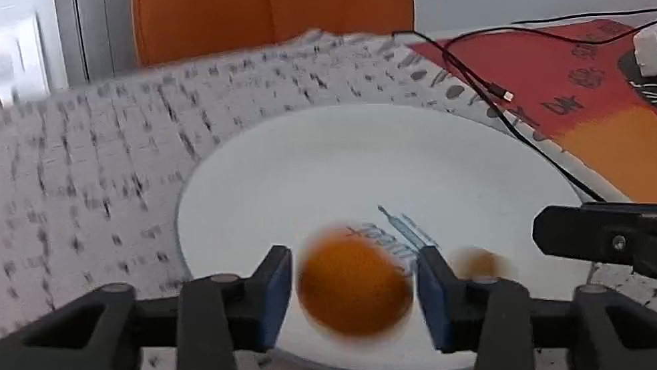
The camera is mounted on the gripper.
Checking: how far is the small orange fruit at (352, 288) from my camera right now? [inches] Round it.
5 in
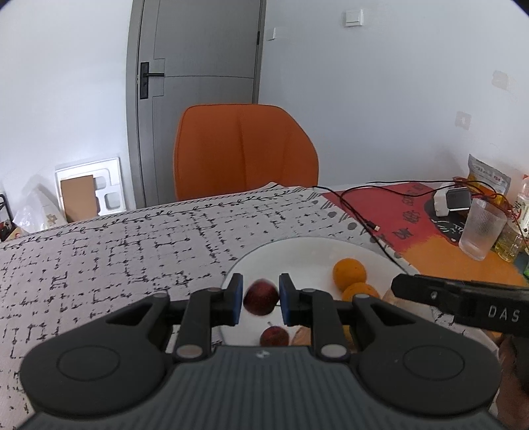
Checking: how far is the white plate at (309, 259) from my camera right now? [inches] Round it.
11 in
